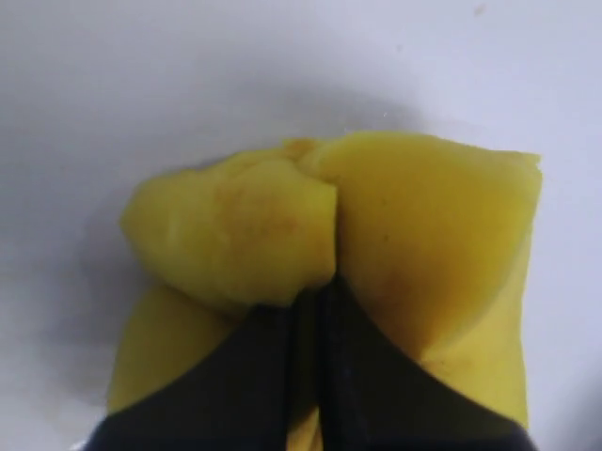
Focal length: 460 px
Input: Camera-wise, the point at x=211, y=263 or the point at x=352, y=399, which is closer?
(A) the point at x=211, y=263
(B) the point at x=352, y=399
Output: B
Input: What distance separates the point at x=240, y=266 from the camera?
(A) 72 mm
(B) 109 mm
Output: B
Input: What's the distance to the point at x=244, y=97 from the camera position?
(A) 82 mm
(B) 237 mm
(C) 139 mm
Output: C
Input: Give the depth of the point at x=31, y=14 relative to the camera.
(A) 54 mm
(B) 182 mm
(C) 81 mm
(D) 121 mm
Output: D
